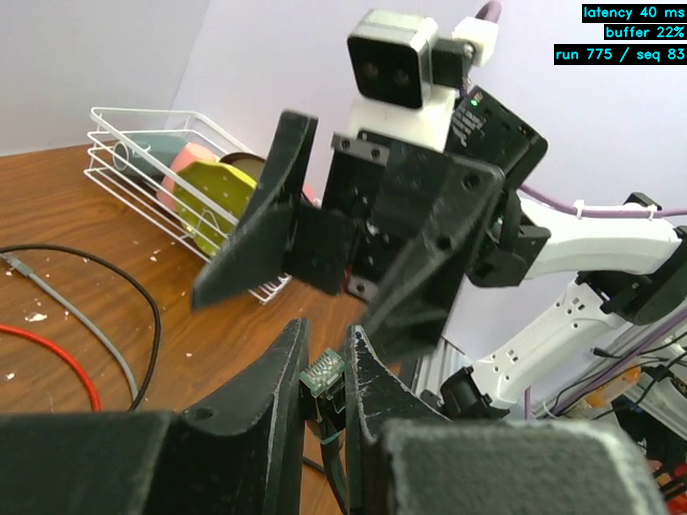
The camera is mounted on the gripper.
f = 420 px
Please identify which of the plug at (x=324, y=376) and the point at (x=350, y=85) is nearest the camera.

The plug at (x=324, y=376) is closer.

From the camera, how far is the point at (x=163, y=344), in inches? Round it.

Maybe 21 inches.

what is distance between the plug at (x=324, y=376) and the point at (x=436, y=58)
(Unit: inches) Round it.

It comes to 7 inches.

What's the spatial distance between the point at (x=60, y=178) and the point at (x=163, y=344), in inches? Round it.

Around 13 inches, point to point.

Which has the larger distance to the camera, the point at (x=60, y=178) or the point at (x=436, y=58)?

Farther: the point at (x=60, y=178)

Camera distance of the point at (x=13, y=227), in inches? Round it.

Somewhere near 21 inches.

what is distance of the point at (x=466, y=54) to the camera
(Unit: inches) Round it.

About 8 inches from the camera.

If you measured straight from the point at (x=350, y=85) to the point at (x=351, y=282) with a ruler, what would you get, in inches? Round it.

Looks like 25 inches.

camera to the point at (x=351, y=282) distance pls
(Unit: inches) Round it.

It's 10 inches away.

